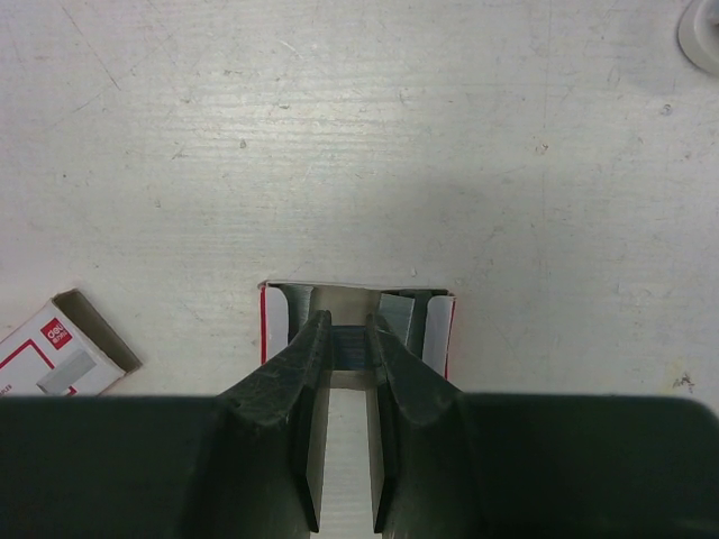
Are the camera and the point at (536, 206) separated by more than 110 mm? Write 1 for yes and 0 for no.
1
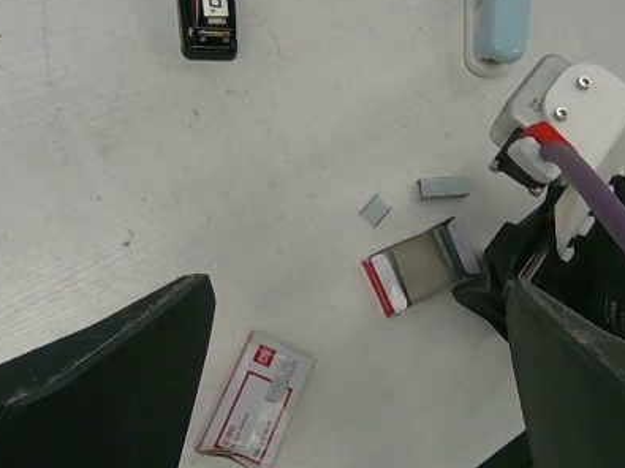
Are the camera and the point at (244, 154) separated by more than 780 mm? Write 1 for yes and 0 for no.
0
